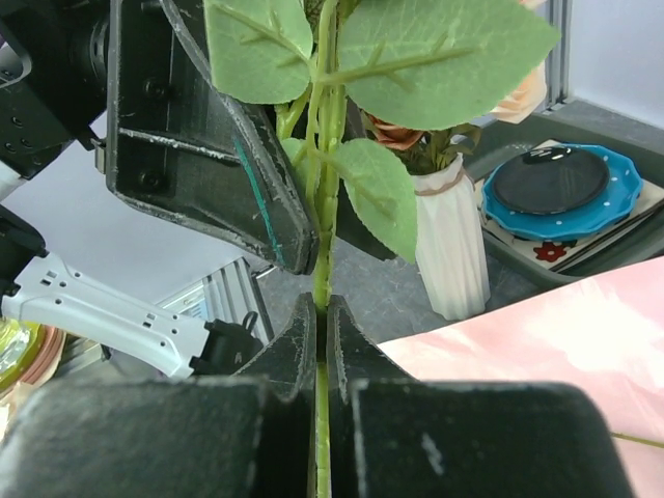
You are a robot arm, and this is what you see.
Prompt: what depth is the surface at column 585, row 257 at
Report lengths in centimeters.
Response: Somewhere near 50.3 cm.

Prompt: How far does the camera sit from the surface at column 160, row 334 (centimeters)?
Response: Roughly 44.1 cm.

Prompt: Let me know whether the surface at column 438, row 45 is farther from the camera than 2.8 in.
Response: yep

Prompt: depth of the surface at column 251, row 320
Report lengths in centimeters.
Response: Maybe 64.6 cm.

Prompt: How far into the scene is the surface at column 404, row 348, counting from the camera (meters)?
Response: Somewhere near 0.511 m.

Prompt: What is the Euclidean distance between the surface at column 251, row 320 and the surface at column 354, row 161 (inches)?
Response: About 22.1 in apart.

